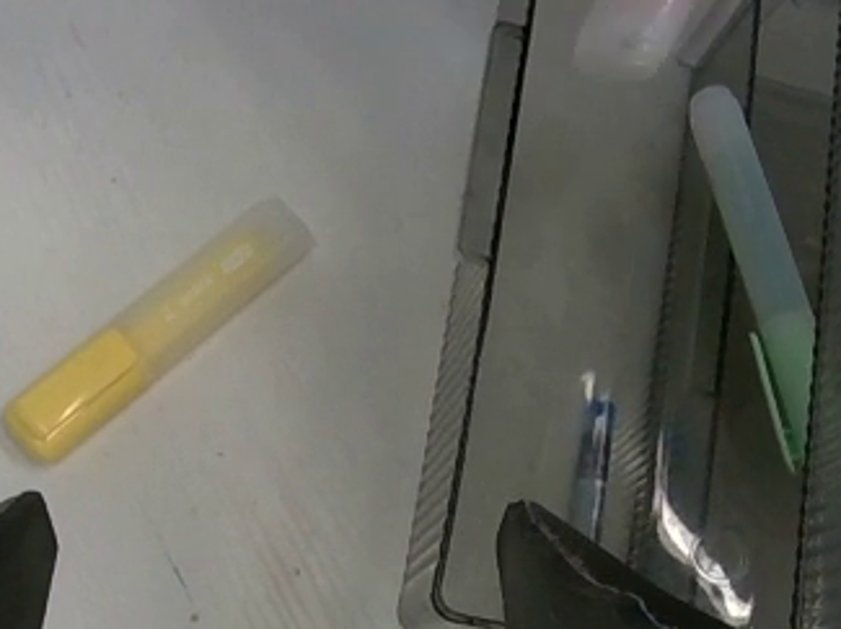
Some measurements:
Would you say the gripper sits to the left of the green highlighter at (785, 340)? Yes or no?

yes

If you use the green highlighter at (785, 340) as a reference, is the yellow highlighter at (267, 242) on the left or the right in the photo?

left

Moving 24 centimetres along the pointing direction, do the gripper's fingertips undershoot the green highlighter at (785, 340)? Yes or no?

no

Would the gripper's fingertips be short of the yellow highlighter at (267, 242) after a 44 centimetres push forward? Yes or no?

no

